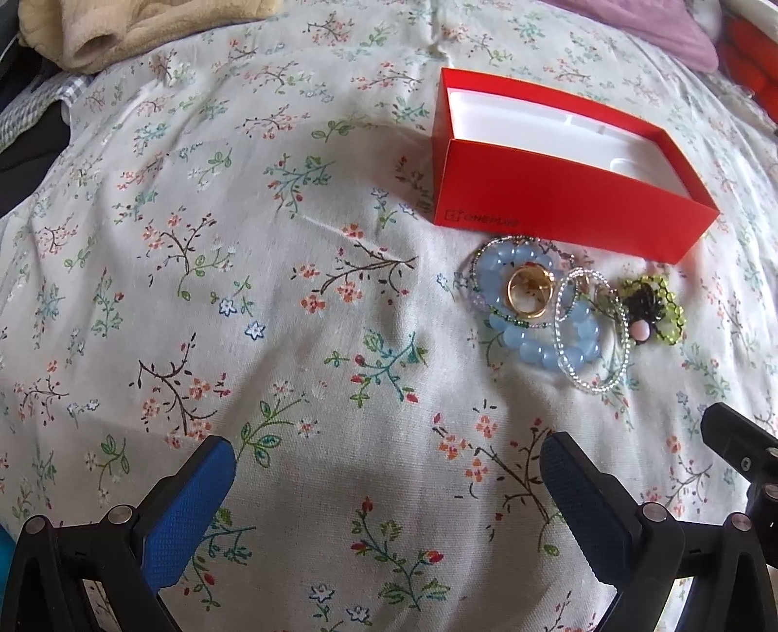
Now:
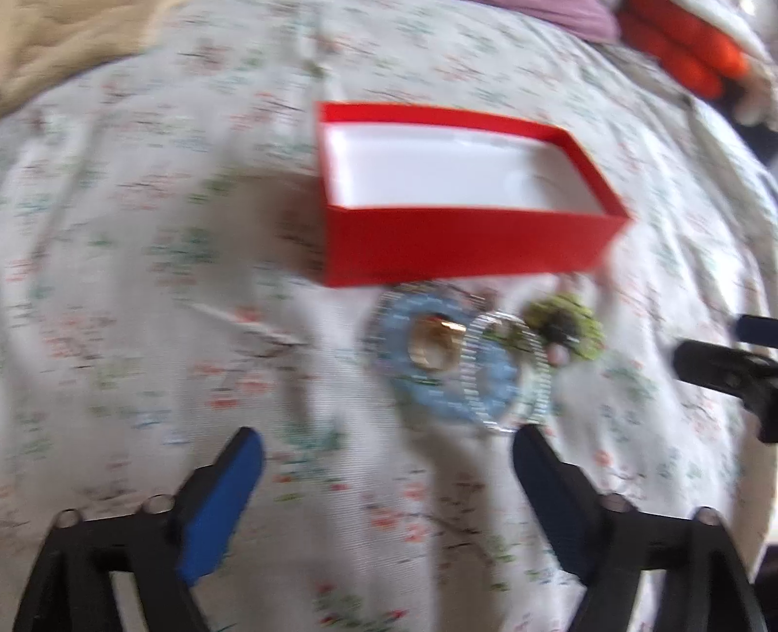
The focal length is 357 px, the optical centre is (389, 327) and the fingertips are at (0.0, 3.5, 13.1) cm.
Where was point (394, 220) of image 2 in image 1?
[506, 161]
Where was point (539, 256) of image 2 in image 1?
[632, 234]
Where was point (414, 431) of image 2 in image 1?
[494, 370]
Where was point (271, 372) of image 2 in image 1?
[366, 282]
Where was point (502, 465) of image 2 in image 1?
[577, 418]
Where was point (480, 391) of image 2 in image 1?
[565, 344]
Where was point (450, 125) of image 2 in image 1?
[560, 108]
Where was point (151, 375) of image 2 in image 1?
[246, 269]
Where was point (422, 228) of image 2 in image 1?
[531, 175]
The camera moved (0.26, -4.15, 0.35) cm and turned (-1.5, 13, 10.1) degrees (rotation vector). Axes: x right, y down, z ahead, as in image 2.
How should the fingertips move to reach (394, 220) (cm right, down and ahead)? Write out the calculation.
In image 1: (506, 161)
Lens distortion: too large to triangulate
Depth by eye ≈ 14.9 cm
Right of the camera = (x − centre x) × depth / focal length = (394 − 389) × 14.9 / 357 = 0.2 cm
Down from the camera = (y − centre y) × depth / focal length = (220 − 327) × 14.9 / 357 = -4.5 cm
Offset = (right, down, depth) − fingertips = (0.2, -4.5, 14.9) − (0.0, 3.5, 13.1) = (0.2, -8.0, 1.8) cm
Between the fingers? no
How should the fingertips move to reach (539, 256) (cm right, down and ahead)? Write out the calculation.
In image 1: (632, 234)
Lens distortion: too large to triangulate
Depth by eye ≈ 19.7 cm
Right of the camera ≈ 8.9 cm
Down from the camera ≈ -4.2 cm
Offset = (right, down, depth) − fingertips = (8.9, -4.2, 19.7) − (0.0, 3.5, 13.1) = (8.9, -7.7, 6.6) cm
Between the fingers? no
